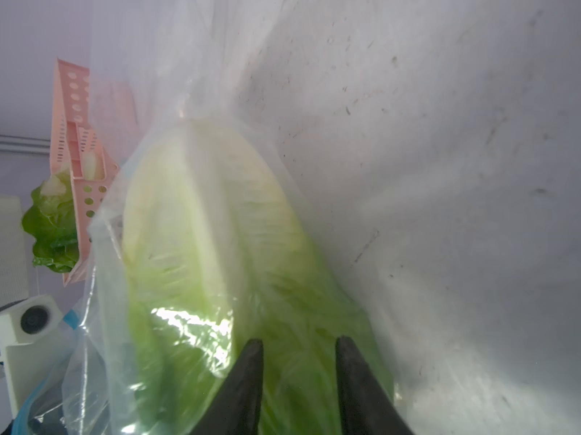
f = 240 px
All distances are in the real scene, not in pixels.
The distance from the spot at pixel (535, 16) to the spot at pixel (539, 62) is 0.015 metres.
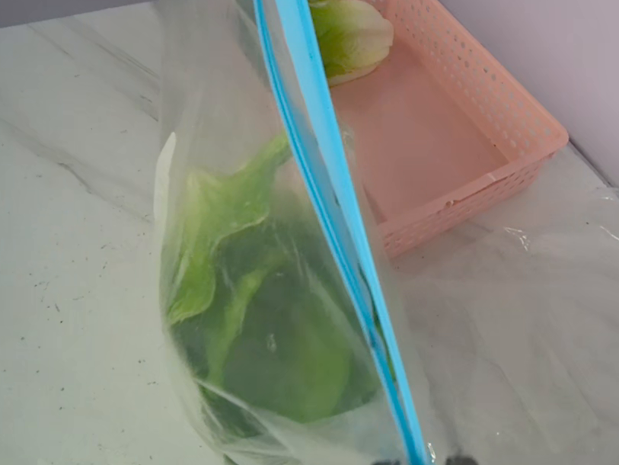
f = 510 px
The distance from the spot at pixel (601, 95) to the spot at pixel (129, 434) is 0.567 metres.
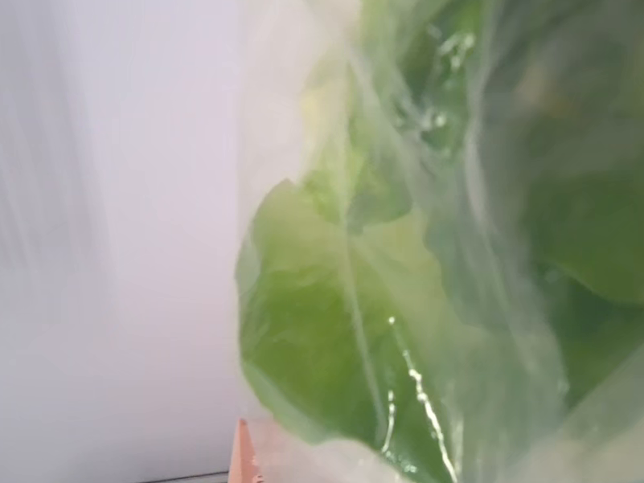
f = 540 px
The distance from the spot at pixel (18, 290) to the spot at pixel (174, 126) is 0.216 metres.
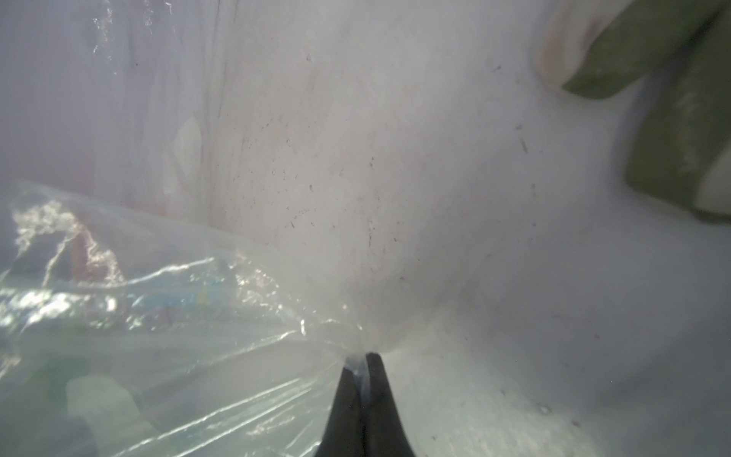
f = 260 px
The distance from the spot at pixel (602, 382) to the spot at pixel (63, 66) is 0.579 metres.
